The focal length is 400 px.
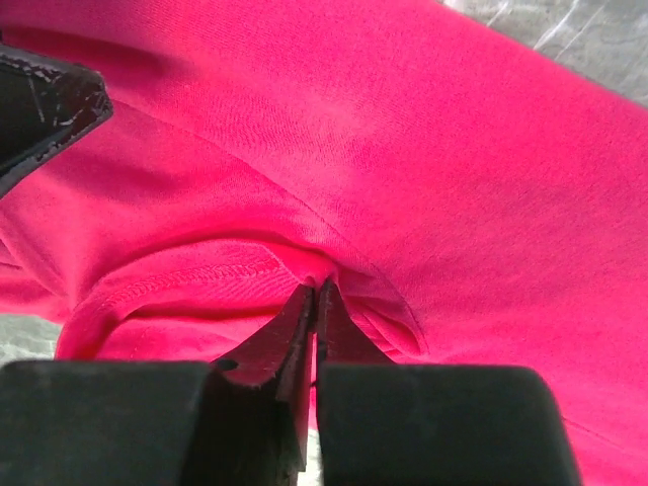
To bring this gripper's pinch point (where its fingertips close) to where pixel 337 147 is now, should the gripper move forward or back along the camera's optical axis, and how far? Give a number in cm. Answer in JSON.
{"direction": "back", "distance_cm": 3.4}

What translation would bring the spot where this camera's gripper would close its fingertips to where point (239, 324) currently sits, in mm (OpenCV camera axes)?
(-32, 16, 13)

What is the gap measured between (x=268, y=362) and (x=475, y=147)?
0.079 meters

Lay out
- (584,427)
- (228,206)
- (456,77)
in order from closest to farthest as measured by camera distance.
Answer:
(456,77), (228,206), (584,427)

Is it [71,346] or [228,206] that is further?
[71,346]

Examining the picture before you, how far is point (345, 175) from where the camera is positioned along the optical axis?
12.0cm

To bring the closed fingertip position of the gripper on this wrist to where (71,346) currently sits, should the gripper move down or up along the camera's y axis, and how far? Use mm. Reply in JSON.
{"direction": "down", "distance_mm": 27}

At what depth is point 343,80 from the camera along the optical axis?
0.343 ft

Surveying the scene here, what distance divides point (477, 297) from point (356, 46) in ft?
0.300

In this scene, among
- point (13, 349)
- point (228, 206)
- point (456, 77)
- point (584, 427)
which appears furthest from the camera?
point (13, 349)

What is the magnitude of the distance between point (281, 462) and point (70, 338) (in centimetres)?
14.2

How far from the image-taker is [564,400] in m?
0.159

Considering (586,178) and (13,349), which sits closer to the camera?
(586,178)

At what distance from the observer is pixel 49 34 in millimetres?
114

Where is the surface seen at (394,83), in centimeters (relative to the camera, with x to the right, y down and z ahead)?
(1.6, -4.1, 10.4)

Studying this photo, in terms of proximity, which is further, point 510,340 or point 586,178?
point 510,340

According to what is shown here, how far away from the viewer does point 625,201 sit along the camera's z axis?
0.112 meters

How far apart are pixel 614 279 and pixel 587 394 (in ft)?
0.181

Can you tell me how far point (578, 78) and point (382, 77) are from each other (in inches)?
1.99

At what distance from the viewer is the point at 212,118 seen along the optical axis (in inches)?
4.74

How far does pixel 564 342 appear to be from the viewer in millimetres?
145

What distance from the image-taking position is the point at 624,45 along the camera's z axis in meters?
0.100

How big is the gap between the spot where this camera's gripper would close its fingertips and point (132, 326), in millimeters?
89

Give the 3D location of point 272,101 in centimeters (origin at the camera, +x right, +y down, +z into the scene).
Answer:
(-1.7, -4.0, 11.3)

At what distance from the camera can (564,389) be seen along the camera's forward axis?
156 millimetres

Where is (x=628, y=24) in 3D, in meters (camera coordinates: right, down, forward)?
(0.074, -0.054, 0.098)

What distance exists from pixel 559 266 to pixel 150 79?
0.142m
